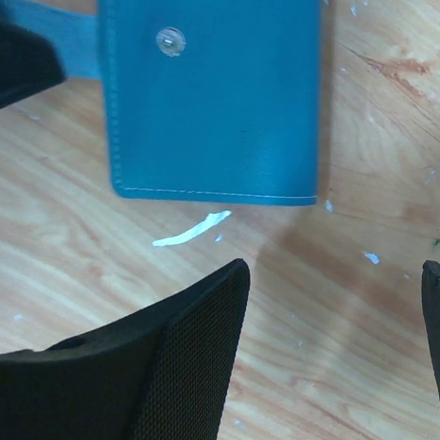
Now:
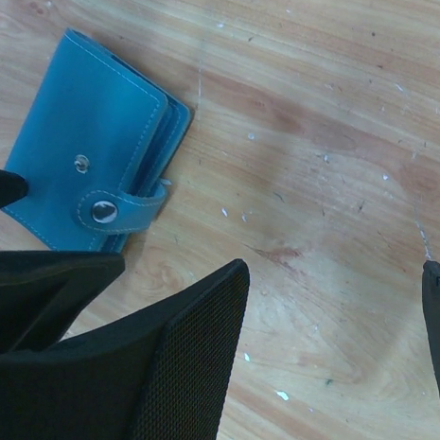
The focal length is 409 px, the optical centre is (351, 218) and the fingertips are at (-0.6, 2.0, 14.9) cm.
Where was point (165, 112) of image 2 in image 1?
out of view
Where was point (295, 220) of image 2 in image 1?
[429, 21]
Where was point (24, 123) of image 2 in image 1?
out of view
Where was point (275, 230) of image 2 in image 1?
[397, 33]
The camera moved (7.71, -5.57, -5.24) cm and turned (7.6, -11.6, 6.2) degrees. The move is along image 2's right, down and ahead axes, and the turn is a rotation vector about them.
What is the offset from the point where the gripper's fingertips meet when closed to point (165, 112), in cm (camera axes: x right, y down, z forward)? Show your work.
In image 1: out of view, so can't triangulate
Depth by eye ≈ 19.2 cm
Right of the camera = (x − centre x) × depth / focal length = (165 − 351) × 19.2 / 409 = -8.7 cm
Down from the camera = (y − centre y) × depth / focal length = (112 − 218) × 19.2 / 409 = -5.0 cm
Offset = (right, down, depth) − fingertips = (-8.7, -5.0, 19.2) − (-0.6, 2.0, 14.9) = (-8.1, -7.0, 4.3) cm
Between the fingers? no
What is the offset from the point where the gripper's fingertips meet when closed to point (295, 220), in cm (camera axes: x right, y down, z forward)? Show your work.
In image 1: (429, 21)
Lens distortion: small
With the camera's turn undone = (429, 21) rotated by (-7.6, 11.6, -6.2) degrees = (493, 64)
Shift in x = 493 − 295 = 198 px
Pixels from centre = 493 − 351 = 142 px
Depth = (focal length × move right − pixels from centre × move ahead) / shift = (409 × 7.71 − 142 × (-5.24)) / 198 = (3153.39 − (-744.08)) / 198 = 3897.47 / 198 = 19.7 cm
Right of the camera = (x − centre x) × depth / focal length = (295 − 351) × 19.7 / 409 = -2.7 cm
Down from the camera = (y − centre y) × depth / focal length = (220 − 218) × 19.7 / 409 = 0.1 cm
Offset = (right, down, depth) − fingertips = (-2.7, 0.1, 19.7) − (-0.6, 2.0, 14.9) = (-2.1, -1.9, 4.8) cm
Between the fingers? no
